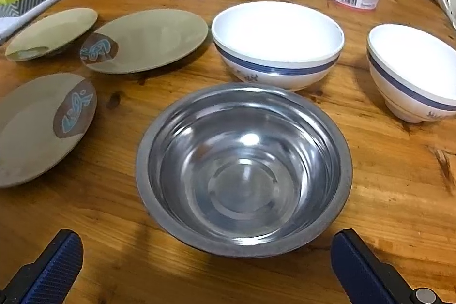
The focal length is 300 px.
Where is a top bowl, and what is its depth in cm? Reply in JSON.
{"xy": [284, 45], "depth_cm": 26.1}
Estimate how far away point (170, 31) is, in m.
0.338
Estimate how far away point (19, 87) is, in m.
0.292
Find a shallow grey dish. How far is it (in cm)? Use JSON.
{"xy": [244, 169], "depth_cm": 20.6}
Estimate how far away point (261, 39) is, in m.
0.262
